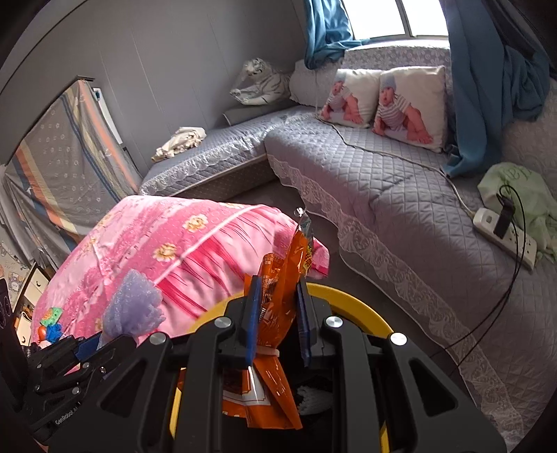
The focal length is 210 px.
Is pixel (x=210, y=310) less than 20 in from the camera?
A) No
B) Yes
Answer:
B
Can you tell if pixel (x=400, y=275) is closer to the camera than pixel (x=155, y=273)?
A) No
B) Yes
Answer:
A
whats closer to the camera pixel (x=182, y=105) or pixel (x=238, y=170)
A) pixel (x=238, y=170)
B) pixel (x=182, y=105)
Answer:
A
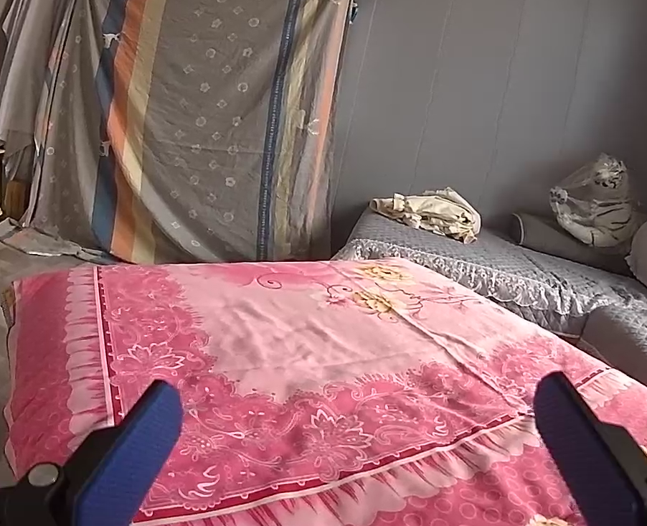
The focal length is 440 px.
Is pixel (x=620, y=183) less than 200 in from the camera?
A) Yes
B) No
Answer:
A
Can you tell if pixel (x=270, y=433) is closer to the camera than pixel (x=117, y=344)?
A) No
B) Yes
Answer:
B
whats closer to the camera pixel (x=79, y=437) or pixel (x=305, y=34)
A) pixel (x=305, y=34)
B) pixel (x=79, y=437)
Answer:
B
